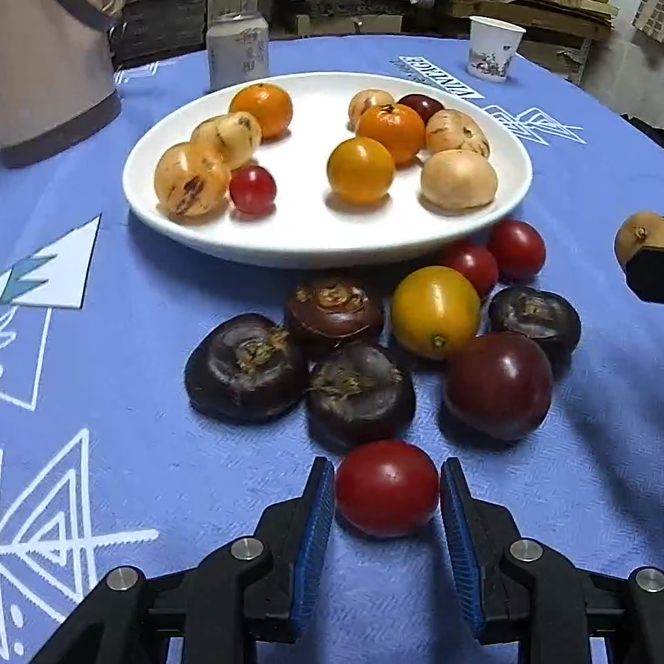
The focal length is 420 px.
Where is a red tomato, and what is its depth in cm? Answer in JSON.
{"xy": [388, 488], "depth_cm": 11.9}
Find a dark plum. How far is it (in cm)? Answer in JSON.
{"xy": [500, 384], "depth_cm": 13.6}
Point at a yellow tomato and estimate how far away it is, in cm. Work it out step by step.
Location: (434, 312)
Edge pixels: (396, 338), (472, 285)
Apparent size = √((472 - 396)² + (338 - 285)²) = 93 px
Actual size ≈ 3.7 cm
Depth = focal length × actual size / apparent size = 420 × 3.7 / 93 = 16.7 cm
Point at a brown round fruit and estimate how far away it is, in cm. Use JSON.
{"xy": [645, 236], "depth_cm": 11.7}
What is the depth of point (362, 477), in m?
0.121
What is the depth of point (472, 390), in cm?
13.9
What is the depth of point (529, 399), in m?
0.139
